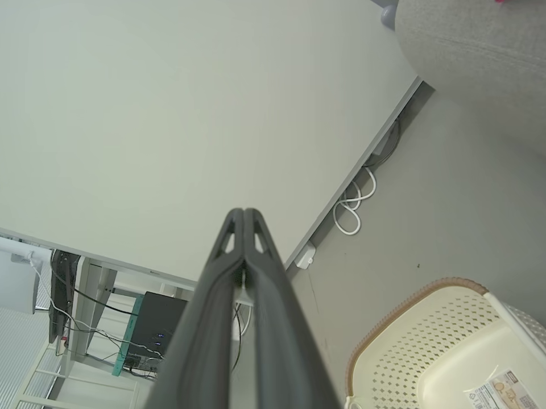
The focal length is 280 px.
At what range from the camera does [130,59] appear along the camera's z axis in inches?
22.72

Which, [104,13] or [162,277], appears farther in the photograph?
[162,277]

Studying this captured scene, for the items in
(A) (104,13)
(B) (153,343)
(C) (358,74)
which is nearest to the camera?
(A) (104,13)

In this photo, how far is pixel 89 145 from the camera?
670 mm

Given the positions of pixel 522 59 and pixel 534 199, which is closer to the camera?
pixel 522 59

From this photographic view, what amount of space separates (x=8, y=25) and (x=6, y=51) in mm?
57

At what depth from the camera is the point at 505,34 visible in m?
0.21

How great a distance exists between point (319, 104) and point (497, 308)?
0.55 m

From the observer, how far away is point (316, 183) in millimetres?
832

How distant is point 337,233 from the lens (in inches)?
36.44

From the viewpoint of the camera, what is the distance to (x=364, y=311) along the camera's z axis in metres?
0.71

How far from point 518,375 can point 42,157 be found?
105.6cm

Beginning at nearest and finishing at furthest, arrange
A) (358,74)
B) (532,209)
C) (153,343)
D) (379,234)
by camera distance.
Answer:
(532,209), (358,74), (379,234), (153,343)

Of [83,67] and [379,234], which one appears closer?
[83,67]

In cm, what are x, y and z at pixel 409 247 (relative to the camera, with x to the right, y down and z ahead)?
(30.8, 9.8, 65.9)

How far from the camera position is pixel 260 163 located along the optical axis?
2.524 feet

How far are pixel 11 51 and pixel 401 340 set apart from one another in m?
0.96

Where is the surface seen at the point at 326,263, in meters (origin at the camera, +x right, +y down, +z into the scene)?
(0.173, 0.192, 0.930)

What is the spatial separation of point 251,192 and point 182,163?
0.707 feet

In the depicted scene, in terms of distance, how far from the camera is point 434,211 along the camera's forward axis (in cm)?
63.1

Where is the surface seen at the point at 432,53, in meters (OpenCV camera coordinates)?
(0.175, -0.167, 0.314)

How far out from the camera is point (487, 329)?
17.68 inches

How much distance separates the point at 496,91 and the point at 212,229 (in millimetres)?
763
